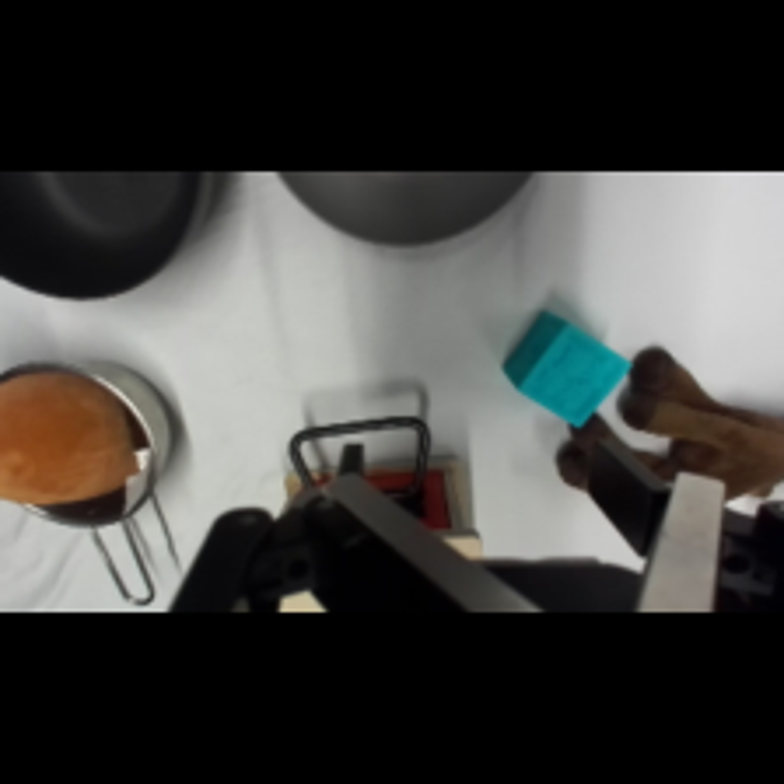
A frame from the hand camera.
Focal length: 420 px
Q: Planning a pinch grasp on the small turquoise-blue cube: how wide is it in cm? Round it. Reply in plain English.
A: It's about 7 cm across.
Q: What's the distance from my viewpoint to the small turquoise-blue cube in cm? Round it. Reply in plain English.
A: About 28 cm.
